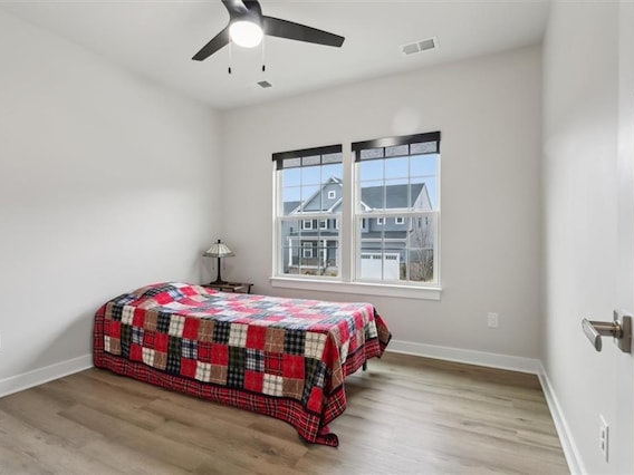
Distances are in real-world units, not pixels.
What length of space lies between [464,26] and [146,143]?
3.10 metres

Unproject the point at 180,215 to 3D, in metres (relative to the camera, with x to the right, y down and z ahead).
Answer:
(-1.56, -0.25, 3.93)

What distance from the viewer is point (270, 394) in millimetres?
2213

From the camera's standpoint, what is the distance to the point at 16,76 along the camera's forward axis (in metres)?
2.58

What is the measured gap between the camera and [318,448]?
6.20 ft

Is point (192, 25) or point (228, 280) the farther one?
point (228, 280)

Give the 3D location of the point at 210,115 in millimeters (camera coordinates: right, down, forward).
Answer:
(-1337, -1531, 4328)

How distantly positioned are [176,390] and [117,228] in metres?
1.66

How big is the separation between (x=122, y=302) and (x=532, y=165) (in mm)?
3710

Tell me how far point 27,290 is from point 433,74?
3912 mm

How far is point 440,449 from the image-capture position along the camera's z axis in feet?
6.18

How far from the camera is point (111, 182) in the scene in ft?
10.6

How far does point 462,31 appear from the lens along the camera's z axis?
274 centimetres

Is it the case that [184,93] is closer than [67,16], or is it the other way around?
[67,16]

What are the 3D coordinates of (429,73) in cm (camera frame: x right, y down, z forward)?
(107, -157, 330)

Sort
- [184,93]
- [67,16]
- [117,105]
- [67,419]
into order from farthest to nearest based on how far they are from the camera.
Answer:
[184,93], [117,105], [67,16], [67,419]

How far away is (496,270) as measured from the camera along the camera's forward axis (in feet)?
10.1

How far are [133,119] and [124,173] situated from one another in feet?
1.81

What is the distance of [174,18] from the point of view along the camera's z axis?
2.58 metres

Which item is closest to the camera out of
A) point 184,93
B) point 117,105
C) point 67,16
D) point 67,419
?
point 67,419

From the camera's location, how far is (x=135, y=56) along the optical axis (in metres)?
3.13

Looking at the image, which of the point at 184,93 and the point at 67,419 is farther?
the point at 184,93

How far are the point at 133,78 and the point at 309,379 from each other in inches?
130
